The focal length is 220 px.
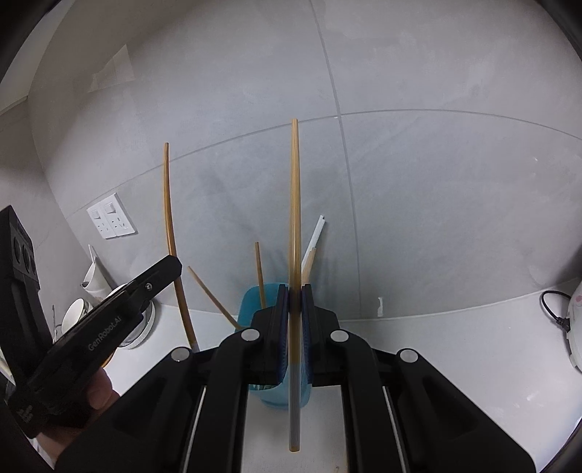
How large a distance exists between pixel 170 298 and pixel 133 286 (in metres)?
0.444

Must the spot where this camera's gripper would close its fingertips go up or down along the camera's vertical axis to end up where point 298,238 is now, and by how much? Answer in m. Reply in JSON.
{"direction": "up", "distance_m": 0.035}

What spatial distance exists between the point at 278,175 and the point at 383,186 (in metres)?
0.114

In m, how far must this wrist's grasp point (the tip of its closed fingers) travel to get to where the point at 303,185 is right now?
0.143

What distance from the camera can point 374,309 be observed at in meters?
0.349

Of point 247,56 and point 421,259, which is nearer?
point 247,56

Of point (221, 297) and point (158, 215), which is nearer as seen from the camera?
point (158, 215)

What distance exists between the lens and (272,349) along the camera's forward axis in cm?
7.1

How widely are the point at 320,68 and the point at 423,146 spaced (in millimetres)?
123

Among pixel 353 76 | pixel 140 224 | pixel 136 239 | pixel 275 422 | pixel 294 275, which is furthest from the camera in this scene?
pixel 136 239

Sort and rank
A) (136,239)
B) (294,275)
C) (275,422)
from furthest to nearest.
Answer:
1. (136,239)
2. (275,422)
3. (294,275)

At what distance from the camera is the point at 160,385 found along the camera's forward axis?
4.8 cm

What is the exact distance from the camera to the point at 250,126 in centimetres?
20.6

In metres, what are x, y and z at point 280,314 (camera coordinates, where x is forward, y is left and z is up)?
(0.092, 0.007, -0.033)

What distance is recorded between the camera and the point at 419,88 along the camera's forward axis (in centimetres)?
14.9

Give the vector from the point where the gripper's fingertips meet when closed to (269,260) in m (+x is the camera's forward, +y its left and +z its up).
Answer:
(0.190, 0.039, 0.003)

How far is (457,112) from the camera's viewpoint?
0.494 feet

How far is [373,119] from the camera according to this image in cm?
18.0

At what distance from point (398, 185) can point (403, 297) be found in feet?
0.641

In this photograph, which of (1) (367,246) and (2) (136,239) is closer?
(1) (367,246)

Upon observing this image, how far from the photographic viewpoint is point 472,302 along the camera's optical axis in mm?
302

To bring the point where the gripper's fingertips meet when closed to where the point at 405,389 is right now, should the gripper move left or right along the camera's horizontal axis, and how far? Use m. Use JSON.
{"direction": "right", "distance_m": 0.031}

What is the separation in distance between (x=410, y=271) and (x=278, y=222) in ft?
0.638

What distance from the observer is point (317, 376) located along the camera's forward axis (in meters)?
0.061

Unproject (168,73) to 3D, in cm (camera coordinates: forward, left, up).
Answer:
(17.3, 14.5, 18.6)

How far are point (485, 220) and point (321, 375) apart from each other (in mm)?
283

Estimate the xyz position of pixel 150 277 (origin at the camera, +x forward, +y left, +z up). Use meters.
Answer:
(0.129, 0.100, -0.028)
